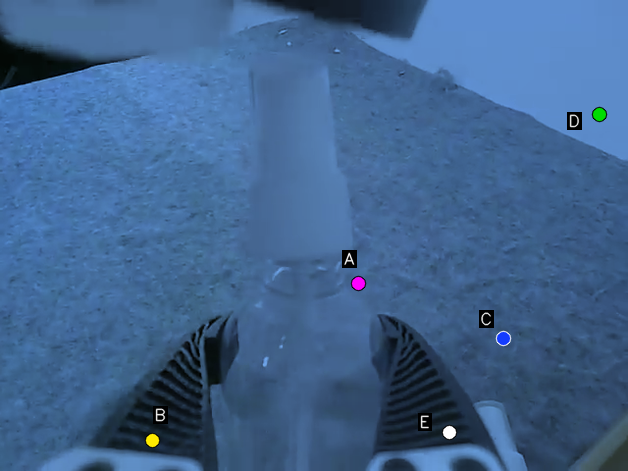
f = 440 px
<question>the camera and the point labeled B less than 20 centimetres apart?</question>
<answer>Yes.</answer>
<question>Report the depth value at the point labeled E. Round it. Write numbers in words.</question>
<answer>Eight centimetres.</answer>
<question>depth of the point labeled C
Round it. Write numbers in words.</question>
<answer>Twenty-five centimetres.</answer>
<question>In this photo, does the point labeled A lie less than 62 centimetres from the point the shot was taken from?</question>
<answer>Yes.</answer>
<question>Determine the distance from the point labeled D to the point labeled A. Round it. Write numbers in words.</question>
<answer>Twenty-seven centimetres.</answer>
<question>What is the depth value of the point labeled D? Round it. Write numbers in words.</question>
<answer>Thirty-eight centimetres.</answer>
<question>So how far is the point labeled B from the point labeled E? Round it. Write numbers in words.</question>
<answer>Five centimetres.</answer>
